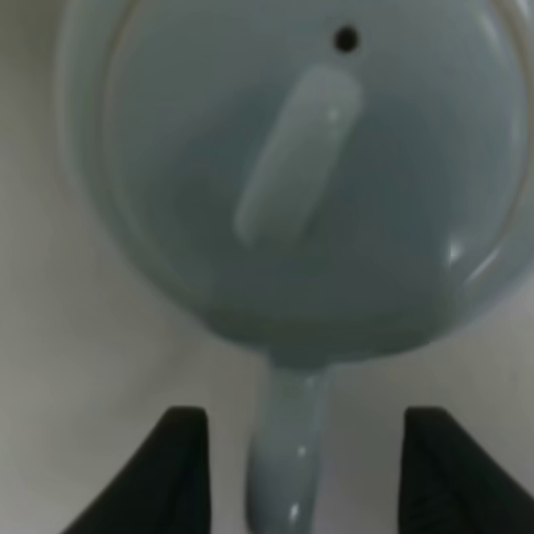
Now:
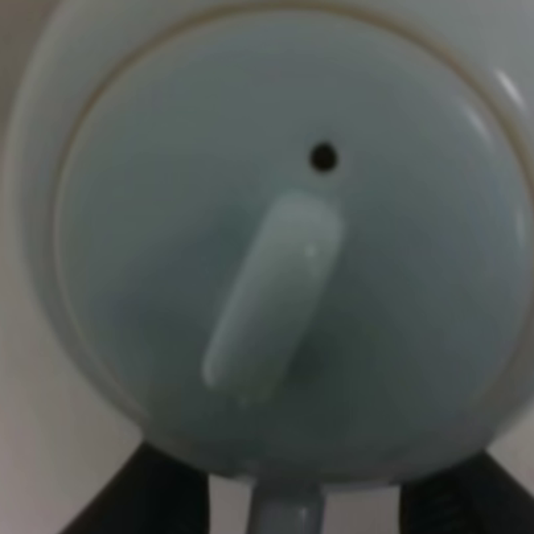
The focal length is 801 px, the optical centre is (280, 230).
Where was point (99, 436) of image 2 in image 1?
[110, 339]
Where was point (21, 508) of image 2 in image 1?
[35, 407]
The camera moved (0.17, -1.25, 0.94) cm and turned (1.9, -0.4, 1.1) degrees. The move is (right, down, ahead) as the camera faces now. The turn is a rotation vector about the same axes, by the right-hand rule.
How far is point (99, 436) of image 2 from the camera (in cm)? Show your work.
Match in image 1: (110, 339)
Lens distortion: small
Corrected for the turn = (110, 339) rotated by (-1.9, 0.4, -1.1) degrees = (117, 369)
Parallax in y = 369 − 436 = -67 px
Pixels from centre = 369 − 230 = 139 px
Depth = (focal length × move down − pixels from centre × move ahead) / parallax = (801 × (-1.25) − 139 × 0.94) / (-67) = (-1001.25 − 130.66) / (-67) = -1131.91 / (-67) = 16.9 cm
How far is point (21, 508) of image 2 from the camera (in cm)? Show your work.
Match in image 1: (35, 407)
Lens distortion: small
Corrected for the turn = (35, 407) rotated by (-1.9, 0.4, -1.1) degrees = (43, 439)
Parallax in y = 439 − 508 = -69 px
Pixels from centre = 439 − 230 = 209 px
Depth = (focal length × move down − pixels from centre × move ahead) / parallax = (801 × (-1.25) − 209 × 0.94) / (-69) = (-1001.25 − 196.46) / (-69) = -1197.71 / (-69) = 17.4 cm
